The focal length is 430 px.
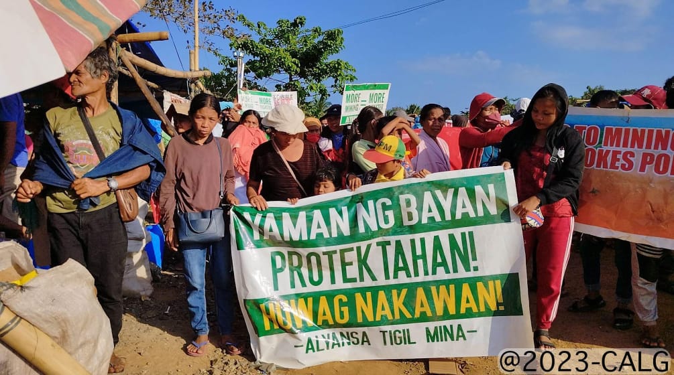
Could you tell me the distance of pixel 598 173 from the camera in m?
3.69

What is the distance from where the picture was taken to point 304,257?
324 cm

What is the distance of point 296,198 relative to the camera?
3391 mm

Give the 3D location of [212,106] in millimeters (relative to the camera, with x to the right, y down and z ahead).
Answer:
(-937, -612, 3223)

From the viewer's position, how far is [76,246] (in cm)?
285

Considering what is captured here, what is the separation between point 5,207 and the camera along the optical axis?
3658 mm

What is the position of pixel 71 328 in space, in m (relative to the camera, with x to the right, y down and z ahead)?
(-1.07, 0.57, 1.74)

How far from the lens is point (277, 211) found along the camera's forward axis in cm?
329

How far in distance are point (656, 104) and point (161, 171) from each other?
4.56 meters

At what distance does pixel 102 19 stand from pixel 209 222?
60.0 inches

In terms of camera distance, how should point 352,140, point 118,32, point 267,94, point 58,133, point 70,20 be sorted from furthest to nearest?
1. point 267,94
2. point 118,32
3. point 352,140
4. point 58,133
5. point 70,20

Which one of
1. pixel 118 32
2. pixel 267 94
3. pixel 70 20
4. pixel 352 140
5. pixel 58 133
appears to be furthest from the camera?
pixel 267 94

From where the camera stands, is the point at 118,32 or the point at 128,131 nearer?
the point at 128,131

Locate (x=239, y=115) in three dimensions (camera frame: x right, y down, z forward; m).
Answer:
(-1.48, -1.10, 6.53)

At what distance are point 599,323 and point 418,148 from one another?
2.32 meters

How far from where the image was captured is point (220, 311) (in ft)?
11.5

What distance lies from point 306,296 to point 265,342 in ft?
1.54

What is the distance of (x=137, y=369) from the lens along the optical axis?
3.23 m

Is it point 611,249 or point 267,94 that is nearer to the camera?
point 611,249

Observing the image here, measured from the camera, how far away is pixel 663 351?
3387mm

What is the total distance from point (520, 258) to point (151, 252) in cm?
403

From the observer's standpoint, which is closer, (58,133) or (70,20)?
(70,20)

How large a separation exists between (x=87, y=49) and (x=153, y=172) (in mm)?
1003
